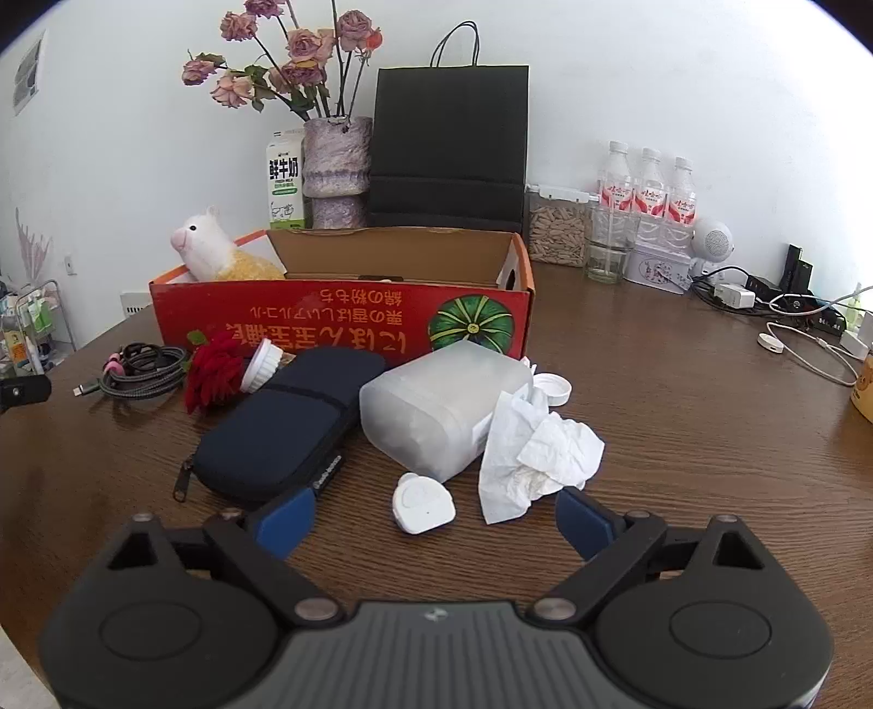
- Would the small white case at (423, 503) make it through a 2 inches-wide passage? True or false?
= True
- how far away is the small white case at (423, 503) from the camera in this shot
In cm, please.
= 18.3
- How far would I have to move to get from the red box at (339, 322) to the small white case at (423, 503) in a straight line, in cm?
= 16.0
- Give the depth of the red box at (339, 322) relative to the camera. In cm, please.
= 28.8
